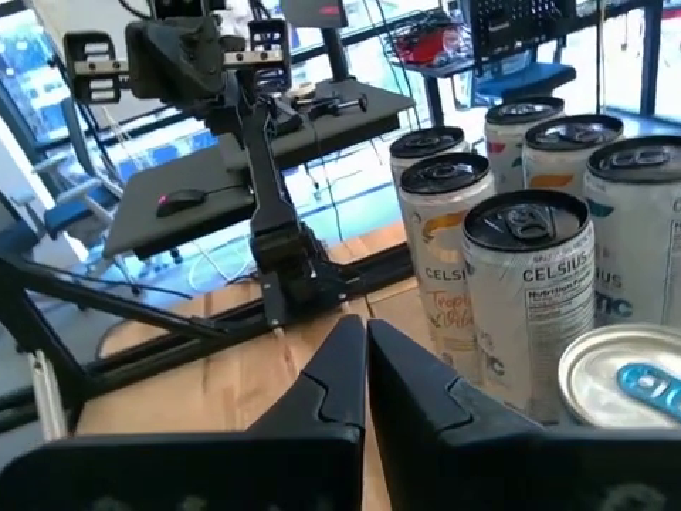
Q: Point (312, 398) or point (371, 331), farther from camera?
A: Point (371, 331).
Q: Point (646, 51) or point (371, 234), farther from camera?
A: Point (646, 51).
Q: Point (451, 34) or point (172, 36), farther from camera?
A: Point (451, 34).
Q: How far off is point (165, 127) from whoever took this picture? Measure in centimeters. No need to be exact.
A: 309 centimetres.
Q: Can you measure point (312, 398) to point (646, 51)? Measure in centimeters. No need to be exact.
A: 340 centimetres.
Q: How long would a straight line from point (371, 234) to point (371, 331) be? Measure in centimeters. No need to be exact.
A: 78 centimetres.
